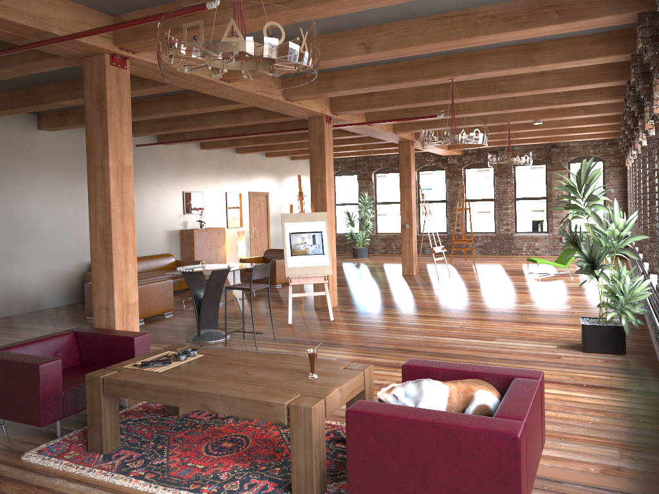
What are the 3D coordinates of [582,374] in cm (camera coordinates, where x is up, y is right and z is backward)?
(-144, 237, -536)

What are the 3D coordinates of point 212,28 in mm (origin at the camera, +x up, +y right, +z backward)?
(834, -510, -2476)

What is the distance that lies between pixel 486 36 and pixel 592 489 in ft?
12.1

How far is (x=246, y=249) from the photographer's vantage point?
612 inches

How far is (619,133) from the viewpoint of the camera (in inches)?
542

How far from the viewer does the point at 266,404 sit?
10.6ft

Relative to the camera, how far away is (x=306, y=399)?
128 inches

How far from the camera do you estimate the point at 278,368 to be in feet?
12.7

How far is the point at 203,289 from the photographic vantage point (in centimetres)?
739

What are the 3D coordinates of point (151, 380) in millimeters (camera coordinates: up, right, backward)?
(-1035, -1152, -3692)

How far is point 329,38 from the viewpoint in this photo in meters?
5.76

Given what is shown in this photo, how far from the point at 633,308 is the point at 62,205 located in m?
9.20

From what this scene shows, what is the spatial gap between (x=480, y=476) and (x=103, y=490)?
221cm

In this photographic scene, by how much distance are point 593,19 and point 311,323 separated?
17.0 feet

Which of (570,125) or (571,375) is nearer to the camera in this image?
(571,375)

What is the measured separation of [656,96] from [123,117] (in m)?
5.20

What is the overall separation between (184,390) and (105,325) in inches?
82.4

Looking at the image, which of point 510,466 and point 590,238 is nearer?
point 510,466

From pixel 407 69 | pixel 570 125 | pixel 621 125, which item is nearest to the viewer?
pixel 407 69

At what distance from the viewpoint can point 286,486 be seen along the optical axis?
3318 millimetres

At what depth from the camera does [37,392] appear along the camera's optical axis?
13.1 feet

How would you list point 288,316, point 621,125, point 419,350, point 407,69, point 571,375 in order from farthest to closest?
1. point 621,125
2. point 288,316
3. point 407,69
4. point 419,350
5. point 571,375
